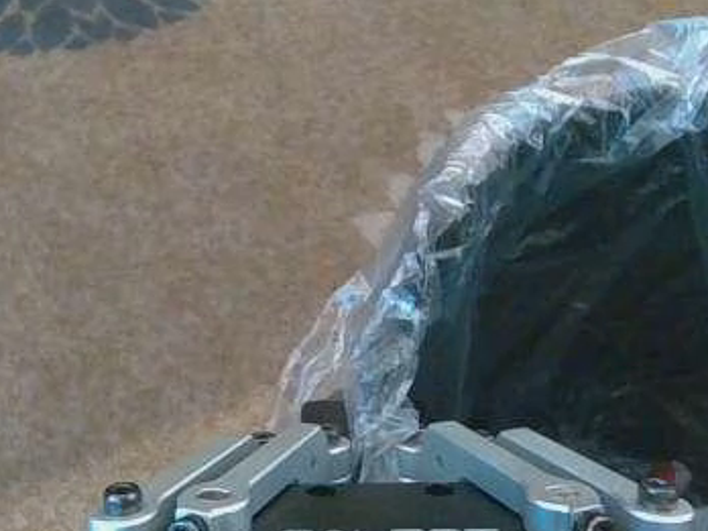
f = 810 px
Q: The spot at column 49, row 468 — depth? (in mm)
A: Close to 439 mm.
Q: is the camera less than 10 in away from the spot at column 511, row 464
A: yes
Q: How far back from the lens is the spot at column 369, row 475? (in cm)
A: 16.7 cm.
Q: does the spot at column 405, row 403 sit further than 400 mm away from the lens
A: no
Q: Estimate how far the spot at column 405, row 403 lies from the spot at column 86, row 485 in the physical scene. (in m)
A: Best guess: 0.320 m.
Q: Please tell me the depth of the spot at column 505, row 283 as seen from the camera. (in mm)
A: Its depth is about 225 mm.
